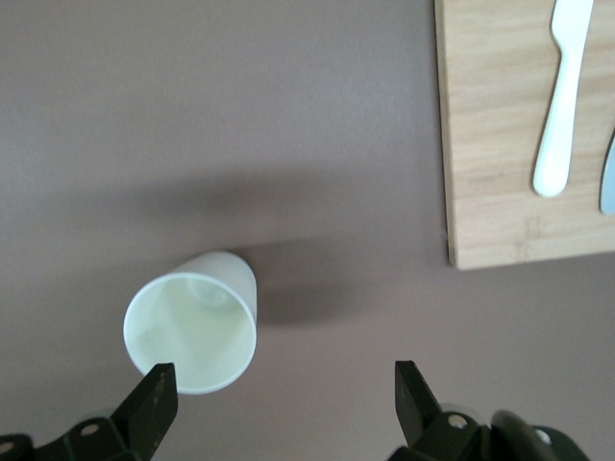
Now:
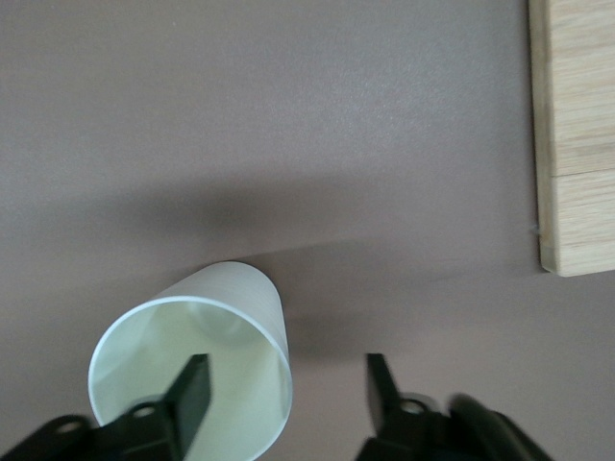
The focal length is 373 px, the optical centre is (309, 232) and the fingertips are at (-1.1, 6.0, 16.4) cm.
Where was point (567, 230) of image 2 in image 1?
[463, 237]
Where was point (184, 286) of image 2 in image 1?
[184, 269]
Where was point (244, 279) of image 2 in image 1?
[230, 265]
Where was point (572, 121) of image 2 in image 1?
[465, 160]
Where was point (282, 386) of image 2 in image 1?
[250, 343]
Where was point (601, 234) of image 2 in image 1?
[486, 239]
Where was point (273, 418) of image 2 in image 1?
[241, 362]
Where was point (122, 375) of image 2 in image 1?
[147, 334]
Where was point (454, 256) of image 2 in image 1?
[386, 252]
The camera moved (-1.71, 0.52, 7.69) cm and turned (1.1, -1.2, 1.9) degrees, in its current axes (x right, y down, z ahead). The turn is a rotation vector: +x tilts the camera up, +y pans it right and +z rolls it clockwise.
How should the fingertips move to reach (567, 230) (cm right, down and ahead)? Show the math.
In image 1: (463, 237)
Lens distortion: small
Without the rotation = (463, 237) rotated by (-1.1, 1.2, -1.9) degrees = (472, 239)
Parallax in x = 472 − 567 = -95 px
Pixels from centre = 472 − 309 = 163 px
Depth = (focal length × move right − pixels from centre × move ahead) ÷ parallax = (373 × (-1.71) − 163 × 7.69) ÷ (-95) = (-637.83 − 1253.47) ÷ (-95) = -1891.3 ÷ (-95) = 19.9 cm
Right of the camera = (x − centre x) × depth ÷ focal length = (567 − 309) × 19.9 ÷ 373 = 13.8 cm
Down from the camera = (y − centre y) × depth ÷ focal length = (230 − 232) × 19.9 ÷ 373 = -0.1 cm
From the fingertips = (right, down, depth) − fingertips = (13.8, -0.1, 19.9) − (-1.1, 6.0, 16.4) = (14.9, -6.1, 3.5) cm
Would closing now pinch that exact spot? no
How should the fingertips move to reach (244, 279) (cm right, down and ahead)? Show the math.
In image 1: (230, 265)
Lens distortion: small
Without the rotation = (230, 265) rotated by (-1.1, 1.2, -1.9) degrees = (239, 275)
Parallax in x = 239 − 244 = -5 px, too small to triangulate
Depth ≈ 17.7 cm
Right of the camera = (x − centre x) × depth ÷ focal length = (244 − 309) × 17.7 ÷ 373 = -3.1 cm
Down from the camera = (y − centre y) × depth ÷ focal length = (279 − 232) × 17.7 ÷ 373 = 2.2 cm
From the fingertips = (right, down, depth) − fingertips = (-3.1, 2.2, 17.7) − (-1.1, 6.0, 16.4) = (-2.0, -3.8, 1.3) cm
Would closing now pinch that exact spot? no
